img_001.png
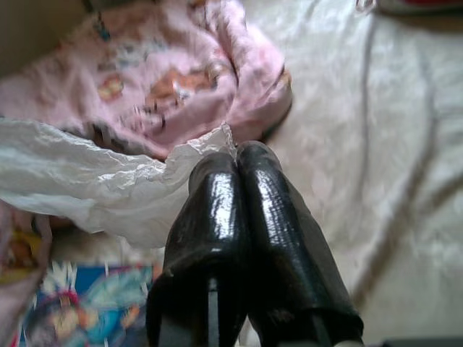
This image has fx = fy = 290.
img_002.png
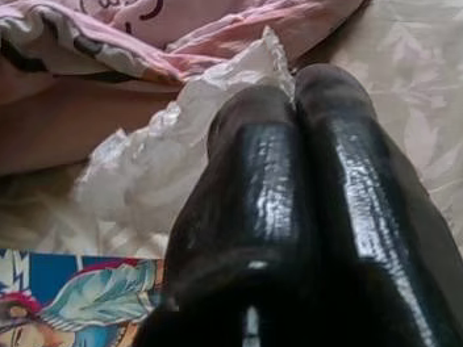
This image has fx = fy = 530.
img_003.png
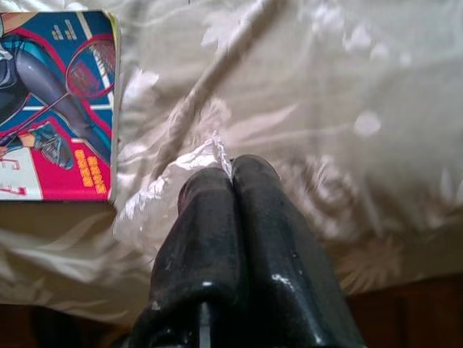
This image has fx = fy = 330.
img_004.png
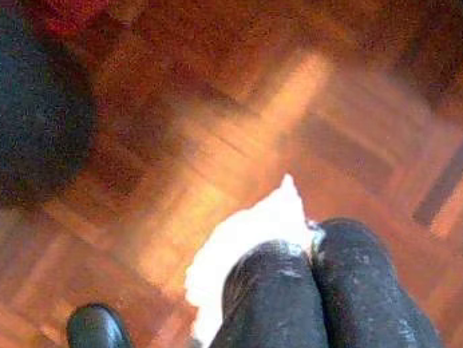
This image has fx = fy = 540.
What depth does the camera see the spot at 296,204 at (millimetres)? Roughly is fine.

From the lens, the spot at 296,204 is about 102 mm away.

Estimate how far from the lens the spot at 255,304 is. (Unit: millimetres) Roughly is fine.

In camera coordinates, the spot at 255,304 has a depth of 65 mm.

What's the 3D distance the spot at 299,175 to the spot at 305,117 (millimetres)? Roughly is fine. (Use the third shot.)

Measured point to point, the spot at 299,175 and the spot at 305,117 are 50 mm apart.

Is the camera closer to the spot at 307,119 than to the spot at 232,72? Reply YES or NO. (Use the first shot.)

YES

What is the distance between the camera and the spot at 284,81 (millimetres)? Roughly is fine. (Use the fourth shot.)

The spot at 284,81 lies at roughly 681 mm from the camera.

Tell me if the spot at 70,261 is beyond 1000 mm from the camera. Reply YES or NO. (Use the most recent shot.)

NO

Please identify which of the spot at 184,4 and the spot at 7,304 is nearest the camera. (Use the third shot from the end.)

Of the spot at 7,304 and the spot at 184,4, the one nearer the lens is the spot at 7,304.

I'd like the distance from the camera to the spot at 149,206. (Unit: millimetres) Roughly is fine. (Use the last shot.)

The picture puts the spot at 149,206 at a depth of 688 mm.

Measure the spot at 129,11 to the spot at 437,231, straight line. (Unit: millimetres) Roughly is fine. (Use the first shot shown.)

From the spot at 129,11 to the spot at 437,231 it is 1132 mm.

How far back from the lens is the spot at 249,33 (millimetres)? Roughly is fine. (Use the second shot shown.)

Measured from the camera, the spot at 249,33 is 384 mm away.

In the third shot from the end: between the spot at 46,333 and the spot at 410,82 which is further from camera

Comparing the spot at 410,82 and the spot at 46,333, the more distant object is the spot at 410,82.

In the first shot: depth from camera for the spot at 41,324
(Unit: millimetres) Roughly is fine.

The spot at 41,324 sits 265 mm from the camera.

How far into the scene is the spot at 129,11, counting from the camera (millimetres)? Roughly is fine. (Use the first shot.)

Relative to the camera, the spot at 129,11 sits at a depth of 1030 mm.

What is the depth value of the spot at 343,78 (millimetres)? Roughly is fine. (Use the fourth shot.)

The spot at 343,78 appears at a camera distance of 674 mm.

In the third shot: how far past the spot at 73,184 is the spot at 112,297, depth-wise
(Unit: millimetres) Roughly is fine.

Along the viewing axis, the spot at 112,297 lies beyond the spot at 73,184 by 48 mm.

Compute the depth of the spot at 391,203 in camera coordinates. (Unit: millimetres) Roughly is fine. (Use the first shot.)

The spot at 391,203 is at a depth of 294 mm.

